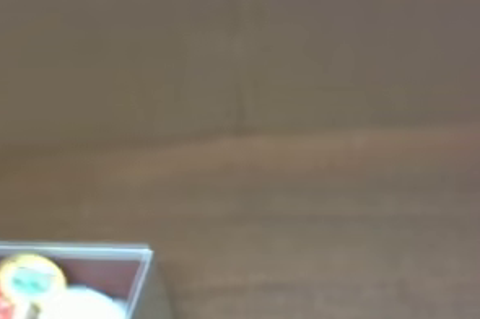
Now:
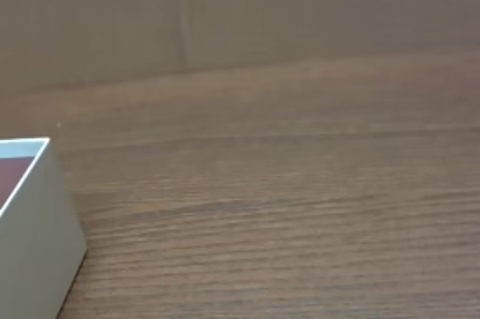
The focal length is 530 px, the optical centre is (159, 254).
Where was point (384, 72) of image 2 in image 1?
[426, 146]
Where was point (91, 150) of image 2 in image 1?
[168, 219]
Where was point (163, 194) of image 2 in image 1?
[233, 270]
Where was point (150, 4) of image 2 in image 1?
[216, 80]
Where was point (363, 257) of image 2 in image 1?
out of view
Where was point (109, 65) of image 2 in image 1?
[177, 128]
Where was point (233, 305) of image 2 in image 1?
out of view
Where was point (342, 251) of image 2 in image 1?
out of view
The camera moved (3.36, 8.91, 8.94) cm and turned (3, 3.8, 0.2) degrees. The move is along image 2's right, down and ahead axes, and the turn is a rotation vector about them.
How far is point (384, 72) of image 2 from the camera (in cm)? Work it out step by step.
In image 1: (426, 146)
Lens distortion: small
Without the rotation = (426, 146) rotated by (-3, -3.8, -0.2) degrees = (381, 177)
Shift in y = 177 - 72 = 105 px
Pixels from centre = 177 - 254 = -77 px
Depth = (focal length * move down - pixels from centre * move ahead) / shift = (530 * 8.91 - (-77) * 8.94) / 105 = (4722.3 - (-688.38)) / 105 = 5410.68 / 105 = 51.5 cm
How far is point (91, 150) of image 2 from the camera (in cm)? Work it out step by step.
In image 1: (168, 219)
Lens distortion: small
Without the rotation = (168, 219) rotated by (-3, -3.8, -0.2) degrees = (133, 247)
Shift in y = 247 - 150 = 97 px
Pixels from centre = 247 - 254 = -7 px
Depth = (focal length * move down - pixels from centre * move ahead) / shift = (530 * 8.91 - (-7) * 8.94) / 97 = (4722.3 - (-62.58)) / 97 = 4784.88 / 97 = 49.3 cm
